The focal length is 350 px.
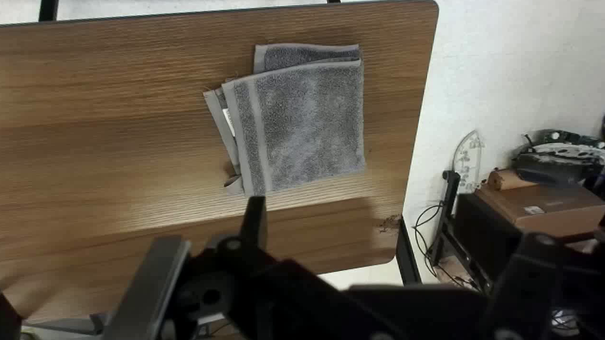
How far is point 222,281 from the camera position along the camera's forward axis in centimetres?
10.5

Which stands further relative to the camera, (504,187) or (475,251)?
(504,187)

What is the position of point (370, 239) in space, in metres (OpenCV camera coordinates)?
(0.117, 0.120, 0.604)

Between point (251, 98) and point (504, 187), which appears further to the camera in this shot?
point (504, 187)

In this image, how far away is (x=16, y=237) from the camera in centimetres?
48.5

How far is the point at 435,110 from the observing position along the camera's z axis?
1166 millimetres

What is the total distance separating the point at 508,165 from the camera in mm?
1335

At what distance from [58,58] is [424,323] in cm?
43.7

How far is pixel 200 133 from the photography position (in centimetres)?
44.8

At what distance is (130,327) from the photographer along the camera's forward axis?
8.0cm

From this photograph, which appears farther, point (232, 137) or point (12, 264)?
point (12, 264)

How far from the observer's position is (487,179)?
1.353m

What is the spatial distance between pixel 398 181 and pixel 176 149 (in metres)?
0.328

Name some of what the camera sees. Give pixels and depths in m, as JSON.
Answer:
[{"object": "cardboard box", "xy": [546, 208], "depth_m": 1.184}, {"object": "towel", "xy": [308, 126], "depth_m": 0.458}]

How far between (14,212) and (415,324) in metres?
0.554

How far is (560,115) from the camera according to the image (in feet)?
4.098

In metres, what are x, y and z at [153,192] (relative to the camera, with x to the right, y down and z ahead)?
(-0.204, 0.031, 0.482)

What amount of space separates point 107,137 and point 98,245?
7.28 inches
